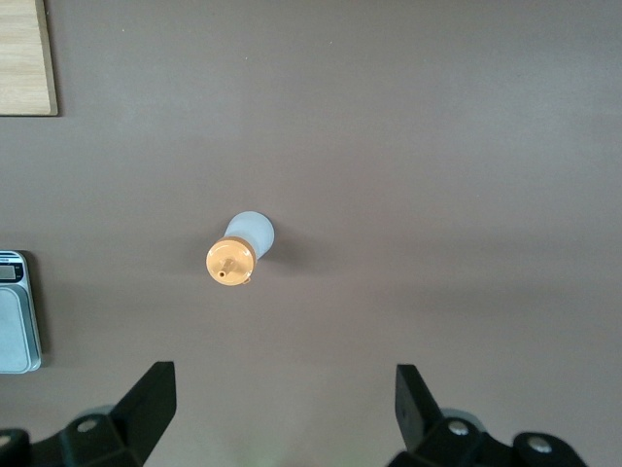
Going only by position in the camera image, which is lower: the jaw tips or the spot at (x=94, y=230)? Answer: The jaw tips.
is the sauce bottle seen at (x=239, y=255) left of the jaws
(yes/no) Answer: Yes.
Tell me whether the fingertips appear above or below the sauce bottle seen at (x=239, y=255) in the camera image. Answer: Below.
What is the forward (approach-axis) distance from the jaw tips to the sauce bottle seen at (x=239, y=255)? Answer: Around 25.2cm.
